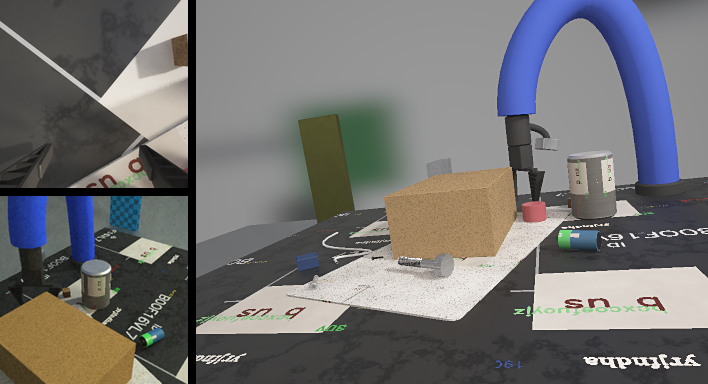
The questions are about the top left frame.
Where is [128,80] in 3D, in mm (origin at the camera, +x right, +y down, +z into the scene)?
(26, -10, 112)

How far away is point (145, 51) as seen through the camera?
0.107 meters

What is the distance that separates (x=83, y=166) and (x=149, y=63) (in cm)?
10.2

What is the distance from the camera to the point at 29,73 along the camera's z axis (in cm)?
11.4

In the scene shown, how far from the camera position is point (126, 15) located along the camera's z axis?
4.04 inches

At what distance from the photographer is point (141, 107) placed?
117 millimetres

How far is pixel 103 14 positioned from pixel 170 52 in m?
0.055

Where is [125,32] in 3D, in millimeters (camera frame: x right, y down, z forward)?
(23, -44, 105)

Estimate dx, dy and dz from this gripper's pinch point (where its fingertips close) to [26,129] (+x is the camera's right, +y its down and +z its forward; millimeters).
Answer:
(-58, -10, 17)

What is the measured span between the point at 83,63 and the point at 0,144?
100 millimetres

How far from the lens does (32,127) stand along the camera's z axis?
12.4 cm

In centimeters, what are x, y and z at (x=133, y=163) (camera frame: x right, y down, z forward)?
(3.4, 6.0, 12.5)

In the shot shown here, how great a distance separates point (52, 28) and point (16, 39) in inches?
1.10

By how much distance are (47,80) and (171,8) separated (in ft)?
0.334

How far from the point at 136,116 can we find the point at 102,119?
0.028 meters

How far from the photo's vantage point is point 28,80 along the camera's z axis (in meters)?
0.116

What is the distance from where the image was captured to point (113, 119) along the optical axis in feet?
0.393

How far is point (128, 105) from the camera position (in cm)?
11.7

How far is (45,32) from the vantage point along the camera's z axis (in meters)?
0.107
